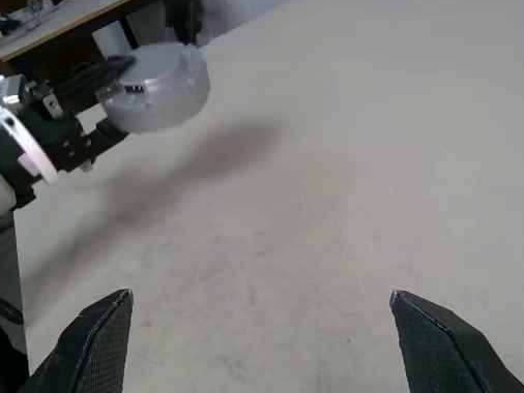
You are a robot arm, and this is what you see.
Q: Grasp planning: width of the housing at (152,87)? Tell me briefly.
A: Looks like 0.079 m.
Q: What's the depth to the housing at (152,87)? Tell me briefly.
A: Around 0.271 m.
